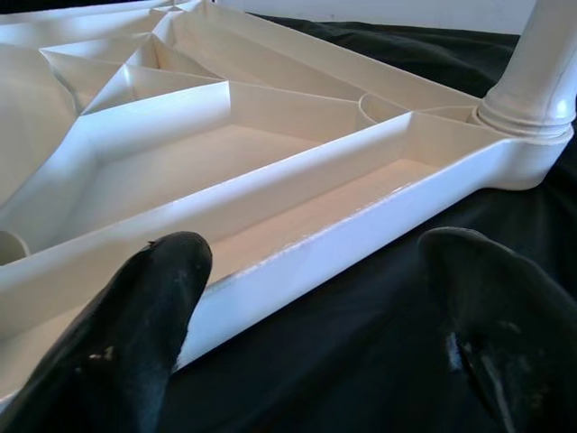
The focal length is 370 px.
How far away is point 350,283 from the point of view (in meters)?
0.165

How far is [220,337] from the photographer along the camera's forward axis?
0.124m

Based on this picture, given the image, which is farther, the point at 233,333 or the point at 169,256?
the point at 233,333

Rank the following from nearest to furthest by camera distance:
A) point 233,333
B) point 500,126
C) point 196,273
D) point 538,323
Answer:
1. point 538,323
2. point 196,273
3. point 233,333
4. point 500,126

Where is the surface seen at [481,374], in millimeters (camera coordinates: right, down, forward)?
(38, 32, 72)

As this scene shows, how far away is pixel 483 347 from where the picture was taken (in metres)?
0.071

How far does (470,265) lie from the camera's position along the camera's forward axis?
0.079 metres

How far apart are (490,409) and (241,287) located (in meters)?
0.070

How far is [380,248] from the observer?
0.178 metres

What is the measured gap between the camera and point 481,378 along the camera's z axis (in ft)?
0.236

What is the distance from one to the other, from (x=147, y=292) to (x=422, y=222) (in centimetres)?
14.4

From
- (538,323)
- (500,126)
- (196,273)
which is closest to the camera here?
(538,323)

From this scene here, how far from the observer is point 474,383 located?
7.5 cm

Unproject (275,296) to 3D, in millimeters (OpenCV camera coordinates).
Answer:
(-5, 30, 134)

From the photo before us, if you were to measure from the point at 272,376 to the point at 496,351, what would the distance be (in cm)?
8.2

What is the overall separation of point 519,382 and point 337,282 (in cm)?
10.4

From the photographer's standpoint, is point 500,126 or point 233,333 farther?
point 500,126

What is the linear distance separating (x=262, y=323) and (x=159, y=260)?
3.12 inches

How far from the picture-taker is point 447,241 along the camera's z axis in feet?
0.297

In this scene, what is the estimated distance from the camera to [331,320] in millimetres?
149

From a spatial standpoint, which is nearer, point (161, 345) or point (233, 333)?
point (161, 345)

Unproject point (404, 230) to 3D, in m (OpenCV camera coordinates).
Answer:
(0.054, 0.008, 0.172)
